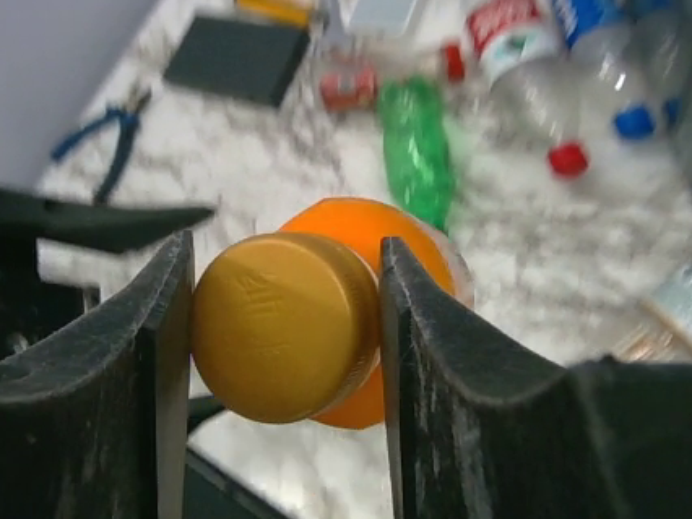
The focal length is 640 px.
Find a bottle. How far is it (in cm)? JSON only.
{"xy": [519, 52], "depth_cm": 55.7}
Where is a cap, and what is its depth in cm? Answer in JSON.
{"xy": [569, 161], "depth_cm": 51.2}
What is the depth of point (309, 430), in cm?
54.0
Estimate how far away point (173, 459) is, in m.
0.111
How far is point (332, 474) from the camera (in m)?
0.519
